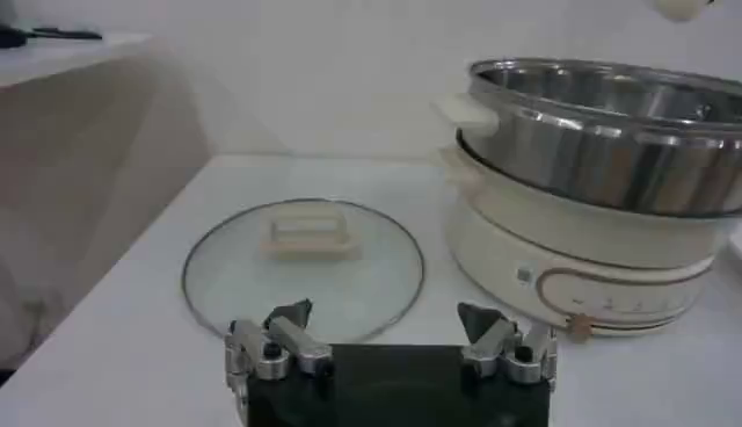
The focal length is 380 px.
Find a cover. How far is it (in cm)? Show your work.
Location: (303, 266)
Opposite edges: (187, 259), (424, 279)
Apparent span = sqrt((424 - 187)^2 + (279 - 259)^2) = 238 px
True span ≈ 28.8 cm
Distance from the camera = focal length * true span / apparent span = 380 * 28.8 / 238 = 46.0 cm
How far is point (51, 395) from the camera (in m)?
0.315
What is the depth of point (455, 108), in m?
0.369
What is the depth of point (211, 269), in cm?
45.4
